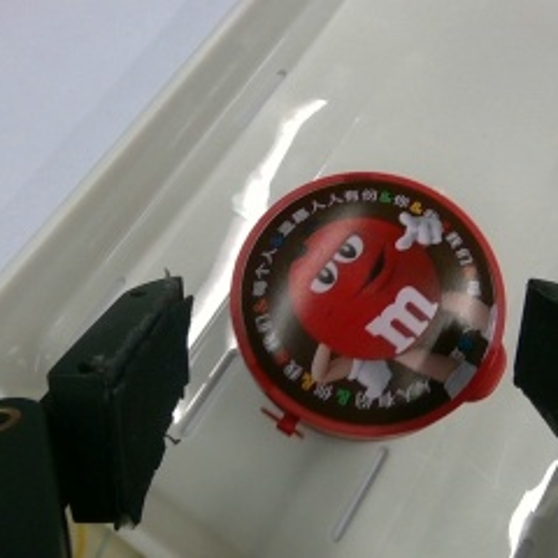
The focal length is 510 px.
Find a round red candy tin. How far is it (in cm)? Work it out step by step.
Pixel: (368, 289)
Edge pixels: (231, 305), (503, 305)
Apparent span = 503 - 231 = 272 px
Physical span: about 6.2 cm
Depth = focal length * physical span / apparent span = 510 * 6.2 / 272 = 11.6 cm
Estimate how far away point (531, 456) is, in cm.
17.4
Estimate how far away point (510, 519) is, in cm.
16.8
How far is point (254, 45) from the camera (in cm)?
21.3
